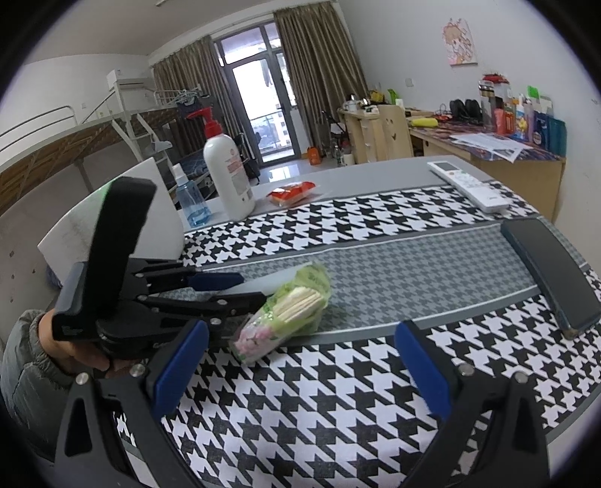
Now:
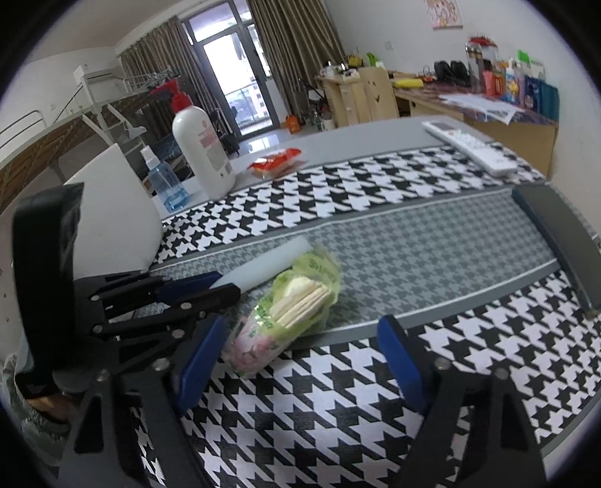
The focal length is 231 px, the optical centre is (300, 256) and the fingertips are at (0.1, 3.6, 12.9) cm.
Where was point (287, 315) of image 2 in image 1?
[287, 312]
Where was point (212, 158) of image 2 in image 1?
[236, 183]
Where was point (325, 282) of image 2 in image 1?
[319, 291]
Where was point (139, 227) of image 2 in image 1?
[165, 234]
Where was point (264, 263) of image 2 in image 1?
[275, 278]
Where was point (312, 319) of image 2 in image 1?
[306, 319]
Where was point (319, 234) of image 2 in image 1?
[322, 258]
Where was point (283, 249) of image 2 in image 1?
[291, 268]
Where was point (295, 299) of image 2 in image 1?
[294, 301]
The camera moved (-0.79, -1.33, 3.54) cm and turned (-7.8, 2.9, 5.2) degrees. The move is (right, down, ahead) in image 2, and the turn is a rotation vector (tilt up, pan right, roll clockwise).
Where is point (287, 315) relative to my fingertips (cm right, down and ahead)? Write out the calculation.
Match in image 1: (287, 312)
Lens distortion: small
Corrected for the turn = (287, 312) rotated by (7.8, -2.9, -5.2) degrees = (279, 281)
Parallax in y = 281 - 315 = -34 px
Pixels from centre = 281 - 256 = 25 px
Depth = (focal length · move down - pixels from centre · move ahead) / parallax = (231 · (-1.33) - 25 · 3.54) / (-34) = (-307.23 - 88.5) / (-34) = -395.73 / (-34) = 11.6 cm
Right of the camera = (x - centre x) · depth / focal length = (287 - 300) · 11.6 / 231 = -0.7 cm
Down from the camera = (y - centre y) · depth / focal length = (315 - 256) · 11.6 / 231 = 3.0 cm
Offset = (right, down, depth) - fingertips = (-0.7, 3.0, 11.6) - (0.1, 3.6, 12.9) = (-0.8, -0.6, -1.3) cm
Would closing now pinch that exact spot? yes
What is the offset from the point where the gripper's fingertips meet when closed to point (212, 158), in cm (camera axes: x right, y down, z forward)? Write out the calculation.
Match in image 1: (236, 183)
Lens distortion: too large to triangulate
Depth by eye ≈ 28.4 cm
Right of the camera ≈ -12.3 cm
Down from the camera ≈ -13.7 cm
Offset = (right, down, depth) - fingertips = (-12.3, -13.7, 28.4) - (0.1, 3.6, 12.9) = (-12.4, -17.3, 15.5) cm
Would closing now pinch that exact spot? no
